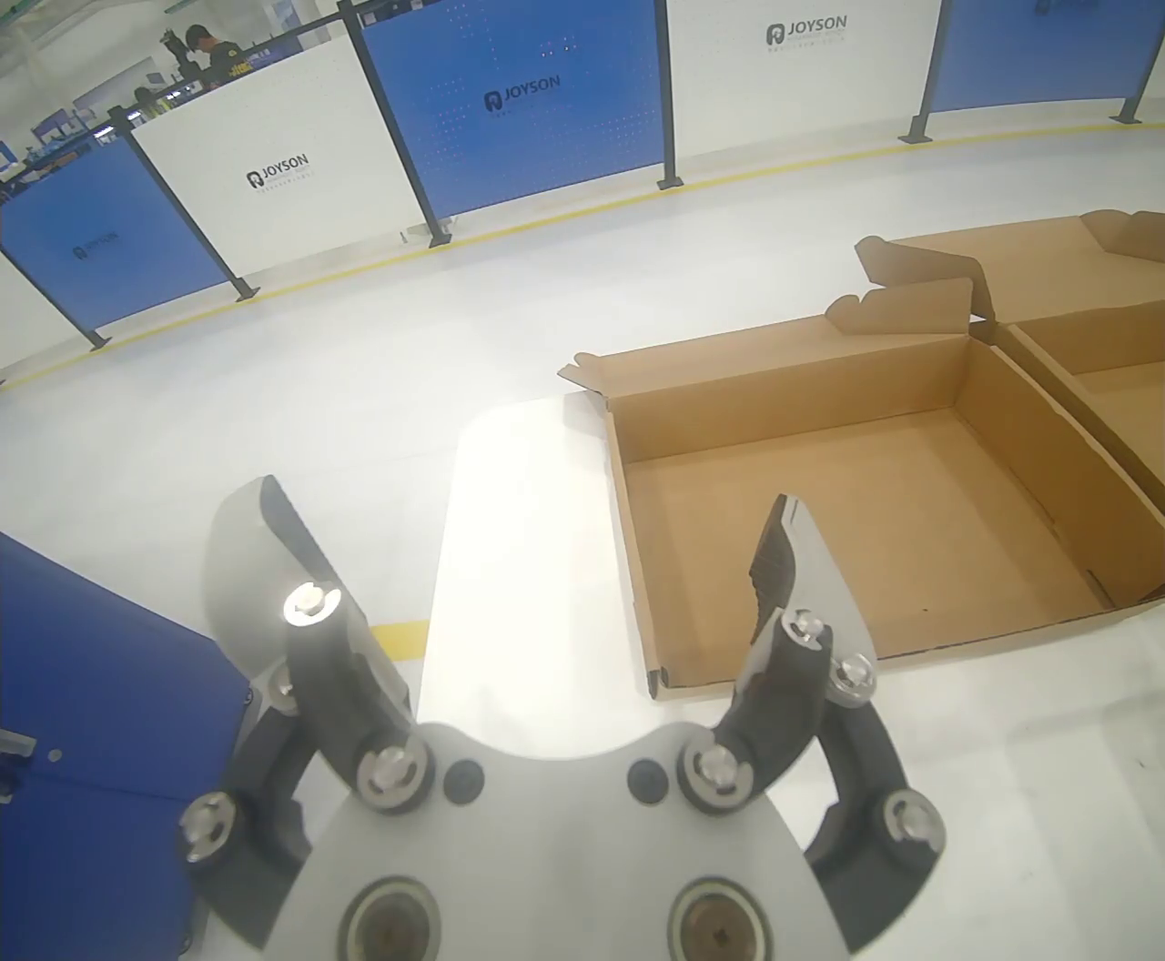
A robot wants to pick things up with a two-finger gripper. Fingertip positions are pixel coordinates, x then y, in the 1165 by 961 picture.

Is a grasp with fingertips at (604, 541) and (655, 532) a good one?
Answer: Yes

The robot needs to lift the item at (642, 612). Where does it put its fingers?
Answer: [[610, 544], [650, 534]]

